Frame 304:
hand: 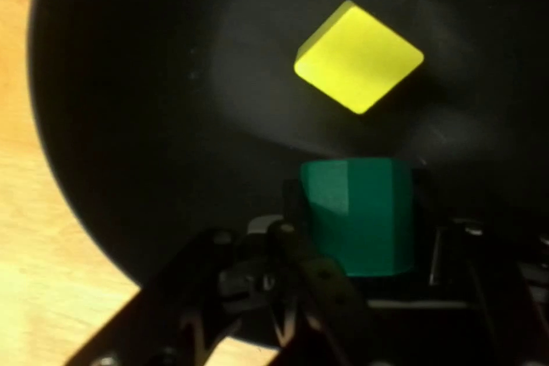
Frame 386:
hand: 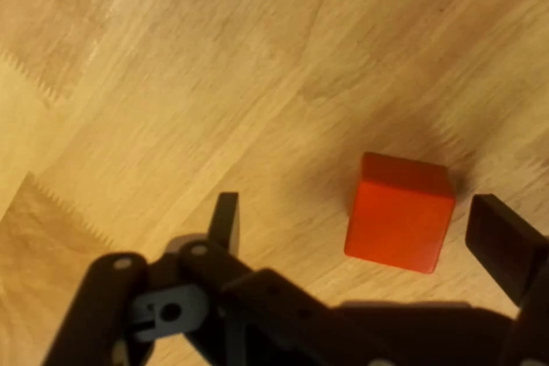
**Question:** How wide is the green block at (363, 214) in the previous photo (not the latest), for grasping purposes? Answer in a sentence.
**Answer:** I'd say 3.2 centimetres.

